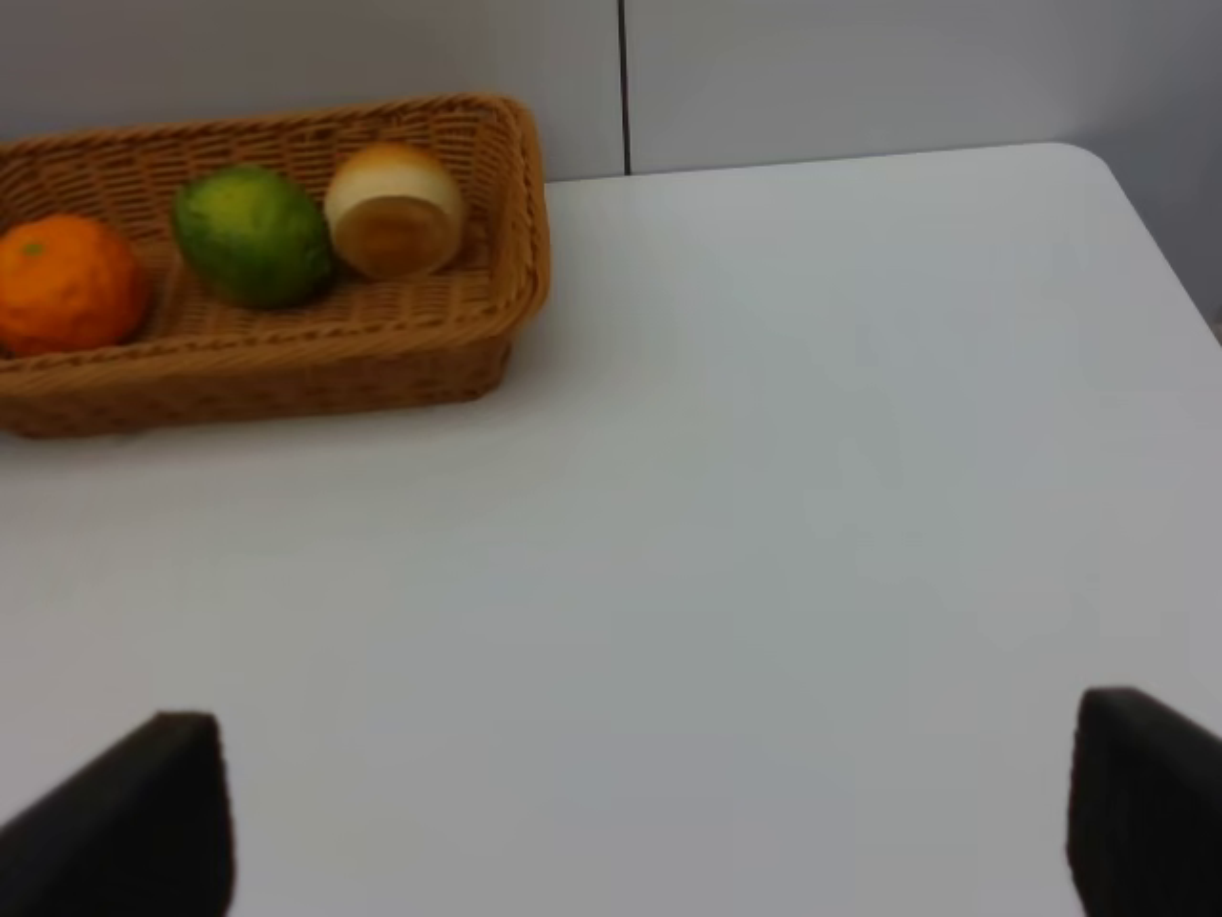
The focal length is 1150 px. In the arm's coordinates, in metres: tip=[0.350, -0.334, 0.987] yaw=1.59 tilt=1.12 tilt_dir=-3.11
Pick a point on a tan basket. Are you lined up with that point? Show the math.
Tan basket: pixel (422, 342)
Spot straight below the gripper: below the image
Gap right in the image ≈ -0.088 m
Gap up in the image ≈ 0.306 m
Image right, in the arm's axes = (cos(yaw), sin(yaw)) = (cos(1.59), sin(1.59)) = (-0.019, 1.000)
Image up, in the arm's axes = (-sin(yaw), cos(yaw)) = (-1.000, -0.019)
Move = gap right * image right + gap up * image up = -0.088 * (-0.019, 1.000) + 0.306 * (-1.000, -0.019) = (-0.304, -0.094) m
Goal = tip + move = (0.350, -0.334) + (-0.304, -0.094) = (0.046, -0.428) m
Distance to move = sqrt((-0.304)^2 + (-0.094)^2) = 0.318 m
Lined up (within 0.02 m)? 0.318 >= 0.02, so no
